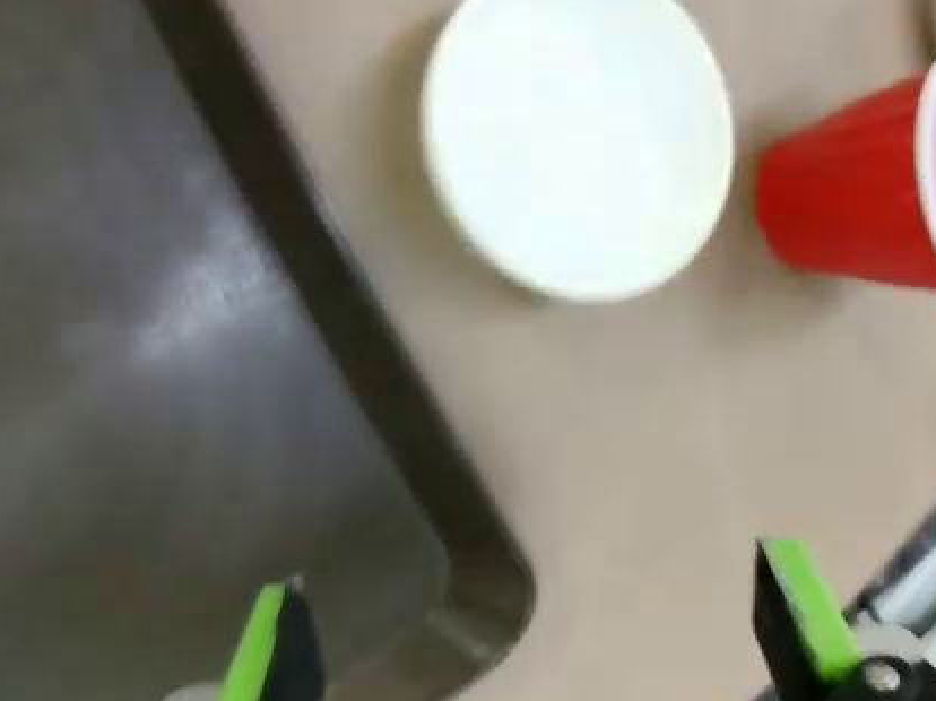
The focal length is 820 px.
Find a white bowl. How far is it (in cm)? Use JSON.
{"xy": [573, 105], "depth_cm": 28.3}
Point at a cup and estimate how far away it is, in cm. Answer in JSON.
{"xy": [919, 188], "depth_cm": 25.0}
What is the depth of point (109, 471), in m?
0.236
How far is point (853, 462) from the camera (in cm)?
37.3
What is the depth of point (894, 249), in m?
0.274
